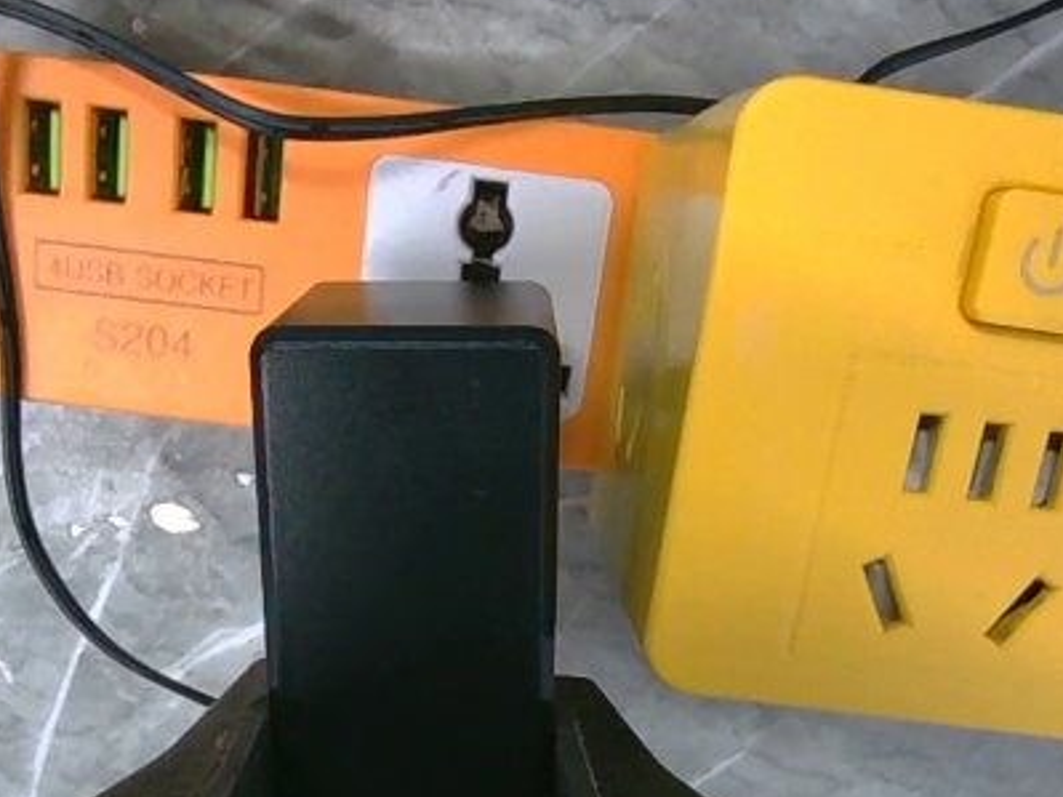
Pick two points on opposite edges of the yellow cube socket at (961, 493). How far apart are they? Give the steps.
Real span ≈ 5.8 cm
Endpoints: (928, 721), (1018, 110)
Span in pixels = sqrt((1018 - 928)^2 + (721 - 110)^2) = 618 px
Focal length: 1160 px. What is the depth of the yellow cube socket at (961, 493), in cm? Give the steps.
Distance = focal length * real span / span in pixels = 1160 * 5.8 / 618 = 10.9 cm
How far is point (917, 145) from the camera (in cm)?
10.2
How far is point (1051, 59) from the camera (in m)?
0.182
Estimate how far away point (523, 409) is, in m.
0.108
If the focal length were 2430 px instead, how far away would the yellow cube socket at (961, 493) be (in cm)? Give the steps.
Distance = focal length * real span / span in pixels = 2430 * 5.8 / 618 = 22.8 cm
